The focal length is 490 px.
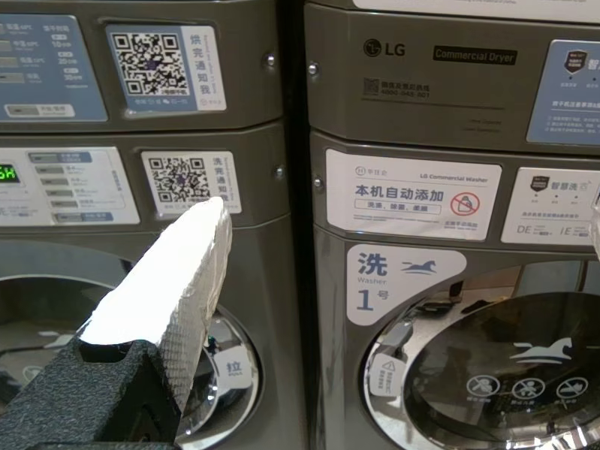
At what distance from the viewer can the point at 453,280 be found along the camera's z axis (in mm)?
616

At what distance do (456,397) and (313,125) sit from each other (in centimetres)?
52.5

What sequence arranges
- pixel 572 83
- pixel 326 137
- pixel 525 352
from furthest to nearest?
1. pixel 525 352
2. pixel 326 137
3. pixel 572 83

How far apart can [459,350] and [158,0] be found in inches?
23.22

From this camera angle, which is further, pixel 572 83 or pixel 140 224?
pixel 140 224

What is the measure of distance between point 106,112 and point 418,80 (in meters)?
0.318

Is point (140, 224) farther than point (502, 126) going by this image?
Yes

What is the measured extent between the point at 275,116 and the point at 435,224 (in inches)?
8.65

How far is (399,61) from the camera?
455 millimetres

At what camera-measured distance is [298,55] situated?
1.794 ft

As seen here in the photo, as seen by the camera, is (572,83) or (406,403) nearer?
(572,83)

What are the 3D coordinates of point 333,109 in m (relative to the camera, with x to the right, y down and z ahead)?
(0.036, -0.119, 0.510)

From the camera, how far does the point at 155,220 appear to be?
0.626 metres

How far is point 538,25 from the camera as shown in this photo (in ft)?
1.340

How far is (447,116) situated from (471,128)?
0.094 feet

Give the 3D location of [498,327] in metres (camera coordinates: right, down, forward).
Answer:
(0.288, 0.148, 0.679)

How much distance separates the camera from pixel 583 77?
1.404ft

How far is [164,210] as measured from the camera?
24.37 inches

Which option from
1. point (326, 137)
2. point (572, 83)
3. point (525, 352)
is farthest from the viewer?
point (525, 352)

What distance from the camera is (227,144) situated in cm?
55.9

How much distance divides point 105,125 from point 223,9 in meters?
0.178

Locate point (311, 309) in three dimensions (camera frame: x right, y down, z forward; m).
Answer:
(0.022, 0.135, 0.798)

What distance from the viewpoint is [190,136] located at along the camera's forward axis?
0.555 m
